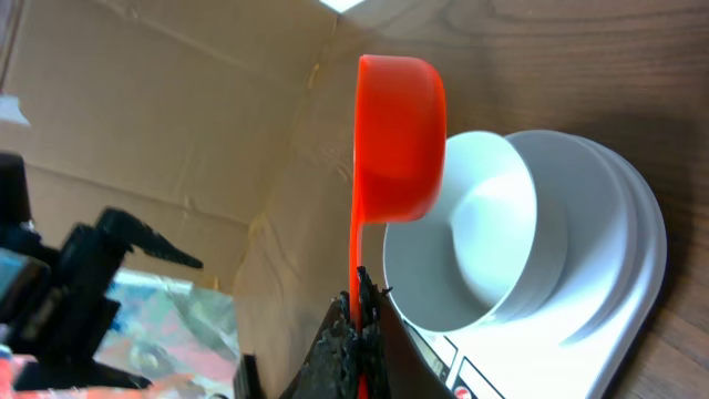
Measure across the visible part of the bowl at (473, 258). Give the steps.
True size ≈ 10.5 cm
Edge pixels: (420, 327), (530, 172)
Size in the image = √((530 − 420)² + (327 − 172)²) = 190 px
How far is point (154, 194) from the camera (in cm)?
89.1
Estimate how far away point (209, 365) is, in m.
1.082
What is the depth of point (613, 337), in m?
0.175
